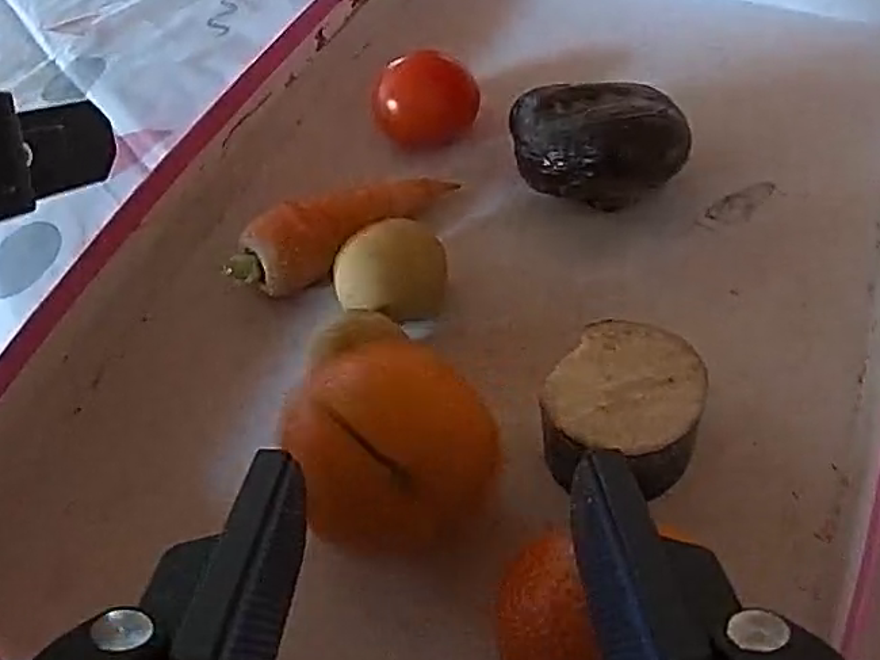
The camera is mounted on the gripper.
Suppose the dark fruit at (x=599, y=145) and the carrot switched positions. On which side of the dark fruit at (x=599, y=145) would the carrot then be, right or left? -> right
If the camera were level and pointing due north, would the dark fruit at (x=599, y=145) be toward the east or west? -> east
